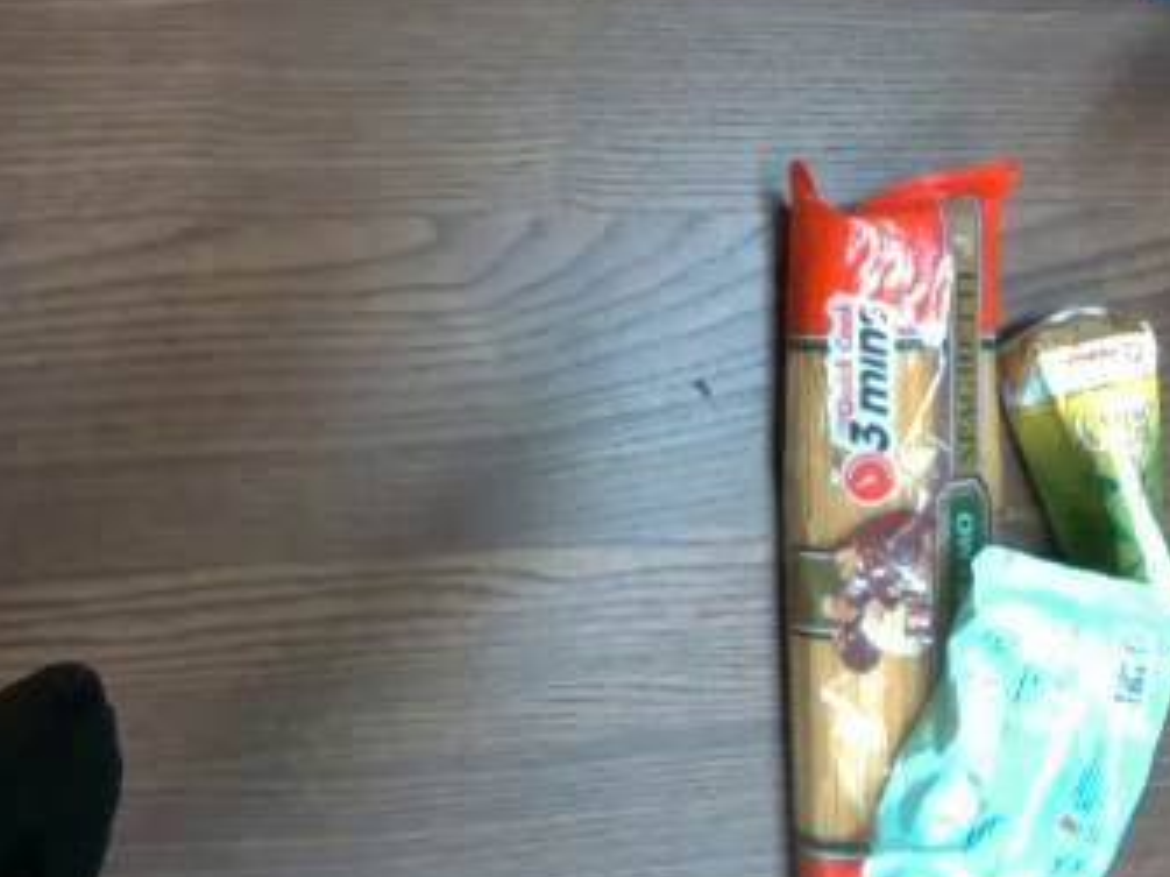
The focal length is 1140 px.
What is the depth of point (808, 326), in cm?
41.5
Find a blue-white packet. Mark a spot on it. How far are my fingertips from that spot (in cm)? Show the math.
Where the fingertips would meet: pixel (679, 729), depth ≈ 9.5 cm
Blue-white packet: pixel (1025, 763), depth ≈ 38.3 cm
Forward = object depth - fingertip depth = 38.3 - 9.5 = 28.8 cm
Right of the fingertips ≈ 11.4 cm
Down from the fingertips ≈ 11.4 cm
Distance = √(forward² + right² + down²) = √(28.8² + 11.4² + 11.4²) = 33.0 cm
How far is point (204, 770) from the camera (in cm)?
39.6
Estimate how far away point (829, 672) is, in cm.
40.6
